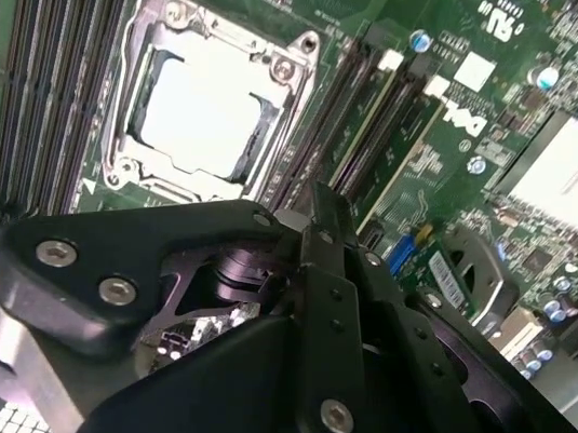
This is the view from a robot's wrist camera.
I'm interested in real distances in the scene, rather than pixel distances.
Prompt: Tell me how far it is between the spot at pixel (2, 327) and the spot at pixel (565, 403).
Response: Approximately 27.2 centimetres

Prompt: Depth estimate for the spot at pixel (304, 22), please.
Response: Approximately 17.1 centimetres

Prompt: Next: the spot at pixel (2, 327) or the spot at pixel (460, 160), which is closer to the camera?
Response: The spot at pixel (2, 327)

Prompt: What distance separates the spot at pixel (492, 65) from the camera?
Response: Approximately 17.6 centimetres

